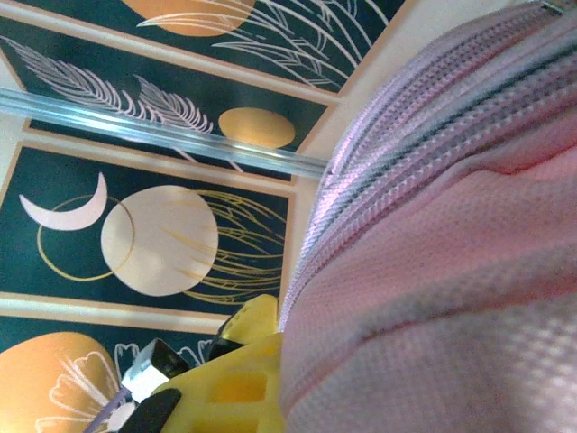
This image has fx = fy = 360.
I'm wondering how far point 56,383 is from point 389,61. In millimeters, please. Return JSON.
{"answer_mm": 843}
How far from point 294,380 is point 84,231, in millimeters? Return JSON.
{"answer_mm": 821}
how far is it point 141,128 to point 34,407
In millimeters, please. Return JSON.
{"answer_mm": 601}
Which would the camera see as farther away: point 41,319 or point 141,128? Return JSON.
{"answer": "point 141,128"}
Could you estimate how far point 294,380 is from the camera, in millimeters? Return JSON.
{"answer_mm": 63}
checking depth order, point 84,231 or point 34,407 nearer the camera? Return JSON.
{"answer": "point 34,407"}
depth of point 389,61
In millimeters, please. Return JSON.
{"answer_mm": 590}
